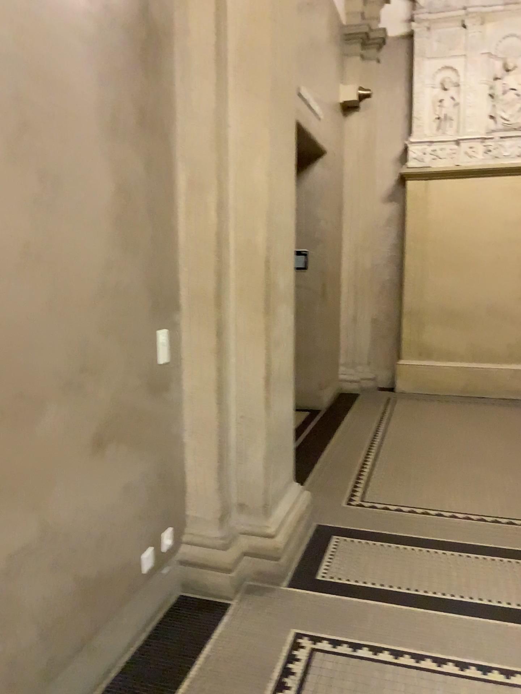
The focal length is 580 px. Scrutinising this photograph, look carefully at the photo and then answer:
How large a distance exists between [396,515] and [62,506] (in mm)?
2279

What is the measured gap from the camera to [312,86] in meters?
3.97

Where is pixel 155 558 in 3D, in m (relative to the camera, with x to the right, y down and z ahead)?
(-0.46, 0.92, 2.48)

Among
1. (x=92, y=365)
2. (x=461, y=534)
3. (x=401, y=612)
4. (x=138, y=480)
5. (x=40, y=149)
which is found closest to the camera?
(x=40, y=149)

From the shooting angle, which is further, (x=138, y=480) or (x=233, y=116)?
(x=233, y=116)

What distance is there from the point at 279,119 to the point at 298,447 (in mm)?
2739

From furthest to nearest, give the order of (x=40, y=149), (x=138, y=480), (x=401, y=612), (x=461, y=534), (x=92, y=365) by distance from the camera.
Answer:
(x=461, y=534), (x=401, y=612), (x=138, y=480), (x=92, y=365), (x=40, y=149)

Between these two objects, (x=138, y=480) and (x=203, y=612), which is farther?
(x=203, y=612)

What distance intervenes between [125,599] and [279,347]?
138 centimetres

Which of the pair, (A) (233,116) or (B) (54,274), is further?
(A) (233,116)

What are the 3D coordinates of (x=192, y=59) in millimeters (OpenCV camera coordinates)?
(-294, -1217, 2465)

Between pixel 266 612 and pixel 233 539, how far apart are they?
1.22 feet

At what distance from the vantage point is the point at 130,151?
7.07 feet

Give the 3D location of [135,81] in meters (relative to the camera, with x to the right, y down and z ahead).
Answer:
(-0.47, -0.99, 2.18)

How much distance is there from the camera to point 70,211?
5.97 feet

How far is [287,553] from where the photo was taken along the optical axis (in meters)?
2.84

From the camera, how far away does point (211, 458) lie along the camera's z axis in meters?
2.72

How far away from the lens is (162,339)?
2480mm

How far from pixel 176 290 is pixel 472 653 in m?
1.89

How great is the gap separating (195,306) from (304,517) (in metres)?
1.42

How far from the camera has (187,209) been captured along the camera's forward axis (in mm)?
2521

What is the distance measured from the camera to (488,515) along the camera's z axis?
11.4 feet

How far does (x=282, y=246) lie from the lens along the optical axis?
2.94m
